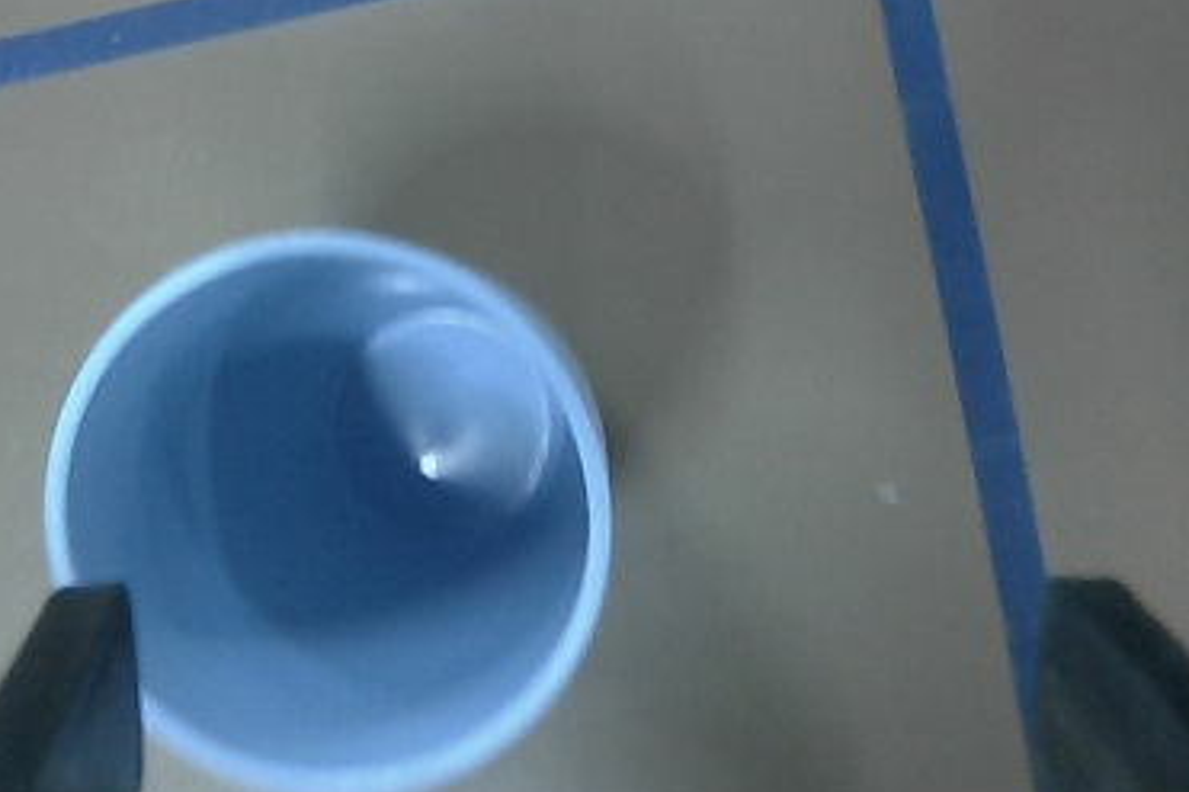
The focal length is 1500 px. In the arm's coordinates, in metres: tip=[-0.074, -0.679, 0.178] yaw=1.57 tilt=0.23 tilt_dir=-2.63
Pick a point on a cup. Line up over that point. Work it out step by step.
Cup: pixel (331, 450)
Going straight down, the gripper lands at: (630, 452)
Gap right in the picture: about -0.059 m
Gap up in the picture: about 0.001 m
Picture right, in the arm's axes = (cos(yaw), sin(yaw)) = (cos(1.57), sin(1.57)) = (0.001, 1.000)
Picture up, in the arm's axes = (-sin(yaw), cos(yaw)) = (-1.000, 0.001)
Move = gap right * picture right + gap up * picture up = -0.059 * (0.001, 1.000) + 0.001 * (-1.000, 0.001) = (-0.001, -0.059) m
Goal = tip + move = (-0.074, -0.679) + (-0.001, -0.059) = (-0.075, -0.738) m
Distance to move = sqrt((-0.001)^2 + (-0.059)^2) = 0.059 m
Lined up before the move (within 0.02 m)? 0.059 >= 0.02, so no
